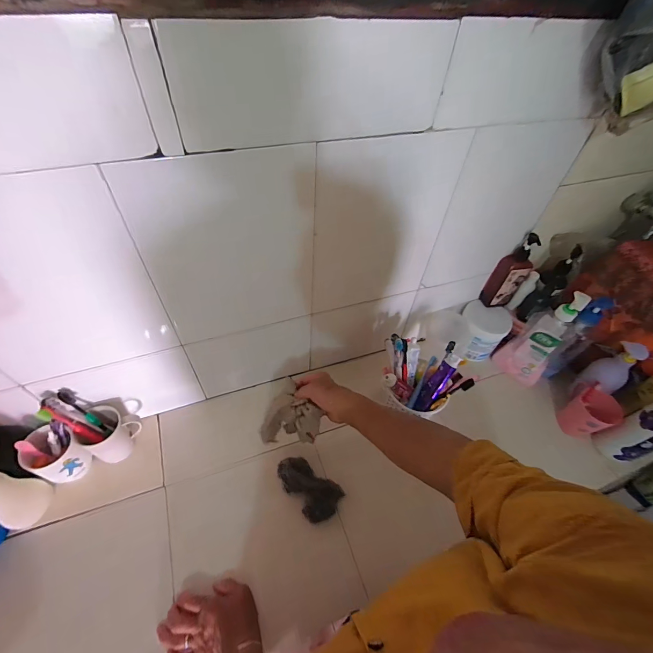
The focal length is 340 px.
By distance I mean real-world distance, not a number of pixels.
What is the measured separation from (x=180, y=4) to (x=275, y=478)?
67.8 cm

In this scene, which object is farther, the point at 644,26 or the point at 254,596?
the point at 254,596

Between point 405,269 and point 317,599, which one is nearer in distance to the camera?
point 317,599

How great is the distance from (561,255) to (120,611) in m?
1.097

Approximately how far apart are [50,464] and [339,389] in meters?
0.511

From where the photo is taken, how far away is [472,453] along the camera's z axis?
0.418 meters

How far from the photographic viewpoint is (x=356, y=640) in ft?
1.033

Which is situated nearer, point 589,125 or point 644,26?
point 644,26

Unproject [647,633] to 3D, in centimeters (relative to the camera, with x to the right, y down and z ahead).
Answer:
(17.7, 16.9, 18.6)

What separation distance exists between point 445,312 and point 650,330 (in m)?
0.393

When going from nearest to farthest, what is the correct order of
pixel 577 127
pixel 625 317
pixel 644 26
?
pixel 644 26
pixel 577 127
pixel 625 317

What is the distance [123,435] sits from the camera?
2.206 ft

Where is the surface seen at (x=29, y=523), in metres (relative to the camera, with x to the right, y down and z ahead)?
(-0.525, 0.349, 0.598)

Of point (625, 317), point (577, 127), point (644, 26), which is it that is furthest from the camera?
point (625, 317)

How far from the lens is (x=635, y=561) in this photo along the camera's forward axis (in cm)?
20.8

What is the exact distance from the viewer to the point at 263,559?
587 mm

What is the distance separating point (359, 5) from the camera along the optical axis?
34.5 centimetres

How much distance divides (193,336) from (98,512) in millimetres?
353

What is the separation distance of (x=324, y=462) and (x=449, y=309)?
47.7 centimetres

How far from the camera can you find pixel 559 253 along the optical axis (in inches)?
30.73

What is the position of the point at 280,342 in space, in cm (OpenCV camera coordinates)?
(-10.2, 3.6, 74.0)

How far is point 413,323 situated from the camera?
0.842 m

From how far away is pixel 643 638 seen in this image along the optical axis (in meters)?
0.187
